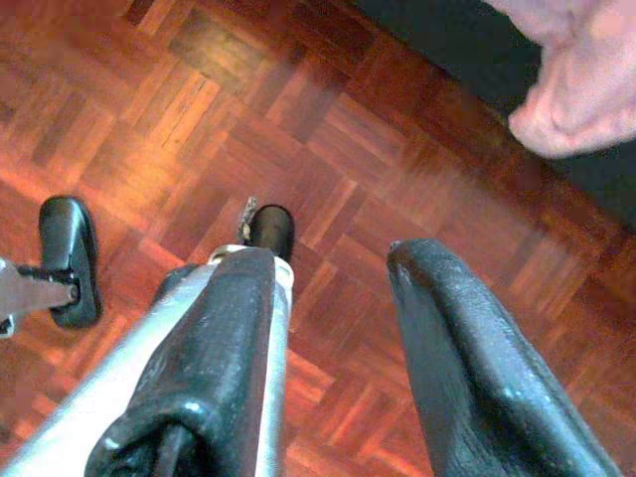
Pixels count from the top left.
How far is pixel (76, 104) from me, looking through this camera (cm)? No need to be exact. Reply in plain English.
Measured from the camera, pixel (76, 104) is 62 cm away.
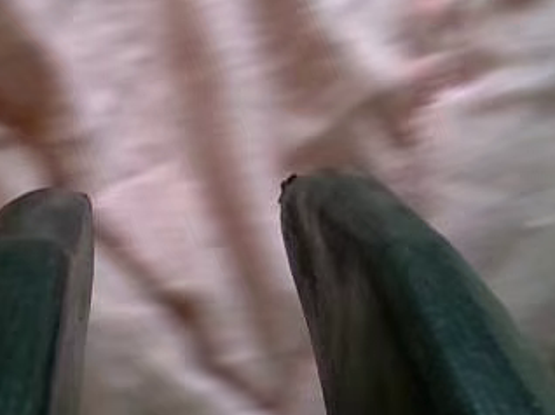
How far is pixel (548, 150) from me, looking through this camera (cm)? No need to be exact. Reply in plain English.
Measured from the camera, pixel (548, 150) is 16 cm away.
